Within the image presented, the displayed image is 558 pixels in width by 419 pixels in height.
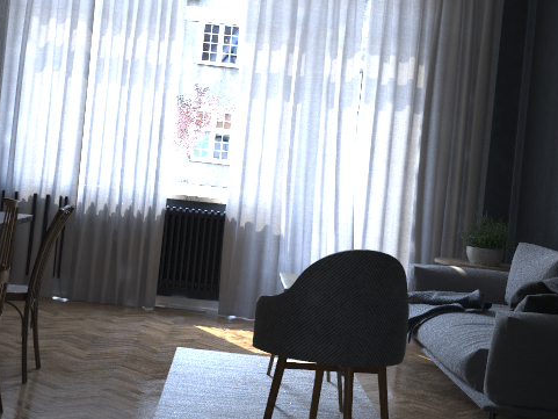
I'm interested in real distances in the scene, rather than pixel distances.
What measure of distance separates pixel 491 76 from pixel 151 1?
2.50m

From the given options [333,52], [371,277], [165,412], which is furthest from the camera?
[333,52]

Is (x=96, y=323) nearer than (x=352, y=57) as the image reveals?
Yes

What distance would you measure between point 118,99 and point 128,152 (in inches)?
15.6

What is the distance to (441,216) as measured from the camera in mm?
7439

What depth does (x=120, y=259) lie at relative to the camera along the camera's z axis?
7.37m

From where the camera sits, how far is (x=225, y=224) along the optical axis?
7.44 meters

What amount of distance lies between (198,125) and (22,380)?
324 centimetres

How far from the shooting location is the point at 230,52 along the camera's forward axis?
25.5ft

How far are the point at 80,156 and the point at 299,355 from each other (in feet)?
12.3

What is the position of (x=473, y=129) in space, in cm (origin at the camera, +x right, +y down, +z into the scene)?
(138, -57, 743)

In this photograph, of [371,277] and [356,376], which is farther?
[356,376]

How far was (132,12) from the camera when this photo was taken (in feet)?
24.0

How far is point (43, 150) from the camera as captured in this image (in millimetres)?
7389

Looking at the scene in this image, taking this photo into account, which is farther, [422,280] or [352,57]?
[352,57]

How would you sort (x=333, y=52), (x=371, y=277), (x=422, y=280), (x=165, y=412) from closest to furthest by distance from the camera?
(x=371, y=277)
(x=165, y=412)
(x=422, y=280)
(x=333, y=52)

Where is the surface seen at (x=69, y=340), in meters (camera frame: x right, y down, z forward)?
(-1.20, 0.75, 5.84)

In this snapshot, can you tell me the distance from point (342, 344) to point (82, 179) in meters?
3.81

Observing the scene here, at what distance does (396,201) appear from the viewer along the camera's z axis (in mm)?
7469

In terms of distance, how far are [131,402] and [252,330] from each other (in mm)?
2444

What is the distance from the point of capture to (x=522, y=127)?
754 cm

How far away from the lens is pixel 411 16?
7.42 metres

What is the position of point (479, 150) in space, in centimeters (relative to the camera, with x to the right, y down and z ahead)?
(142, -43, 744)
